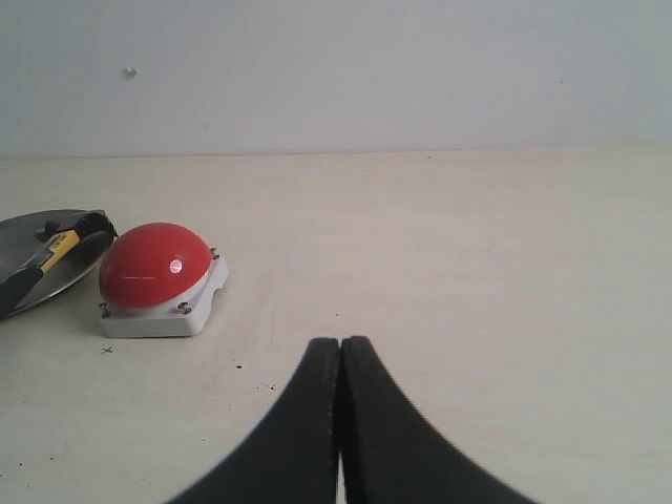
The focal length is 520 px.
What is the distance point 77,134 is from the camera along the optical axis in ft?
2.472

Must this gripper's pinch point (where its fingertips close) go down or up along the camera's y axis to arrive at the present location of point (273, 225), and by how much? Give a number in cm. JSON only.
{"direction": "up", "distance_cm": 4.1}

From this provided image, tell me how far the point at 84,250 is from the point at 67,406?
188 mm

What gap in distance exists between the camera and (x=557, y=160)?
0.603 metres

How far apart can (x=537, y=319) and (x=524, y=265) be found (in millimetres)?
69

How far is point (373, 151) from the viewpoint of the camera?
681 millimetres

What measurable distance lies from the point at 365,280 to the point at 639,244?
0.787ft

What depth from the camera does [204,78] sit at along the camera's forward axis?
2.185 ft

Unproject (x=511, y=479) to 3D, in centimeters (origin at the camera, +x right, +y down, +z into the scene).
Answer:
(9.8, 13.7, 28.8)

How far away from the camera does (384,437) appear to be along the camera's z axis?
0.076m

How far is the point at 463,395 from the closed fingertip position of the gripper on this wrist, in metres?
0.244

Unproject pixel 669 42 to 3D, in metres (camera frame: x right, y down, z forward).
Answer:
(0.350, -0.198, 0.546)

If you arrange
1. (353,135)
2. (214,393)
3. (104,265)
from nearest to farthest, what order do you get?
(214,393)
(104,265)
(353,135)

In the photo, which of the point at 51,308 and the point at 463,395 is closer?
the point at 463,395

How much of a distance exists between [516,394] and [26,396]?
34.4 centimetres

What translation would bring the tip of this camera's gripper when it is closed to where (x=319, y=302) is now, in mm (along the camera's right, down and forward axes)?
(-14, 26, 313)

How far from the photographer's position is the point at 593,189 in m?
0.540

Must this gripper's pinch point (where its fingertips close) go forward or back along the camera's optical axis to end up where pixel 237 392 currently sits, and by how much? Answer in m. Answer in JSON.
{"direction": "forward", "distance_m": 0.241}

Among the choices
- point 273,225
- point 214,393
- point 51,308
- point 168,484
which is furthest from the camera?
point 273,225

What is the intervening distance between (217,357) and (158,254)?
9.0 centimetres

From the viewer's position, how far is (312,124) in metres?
0.675

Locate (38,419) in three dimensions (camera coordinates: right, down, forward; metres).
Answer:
(-0.204, 0.130, 0.361)

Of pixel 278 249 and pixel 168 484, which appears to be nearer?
pixel 168 484

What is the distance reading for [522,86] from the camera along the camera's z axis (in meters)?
0.599

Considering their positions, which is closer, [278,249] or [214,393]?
[214,393]

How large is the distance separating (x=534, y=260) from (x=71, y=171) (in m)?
0.622

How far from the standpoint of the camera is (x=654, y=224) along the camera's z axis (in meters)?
0.477
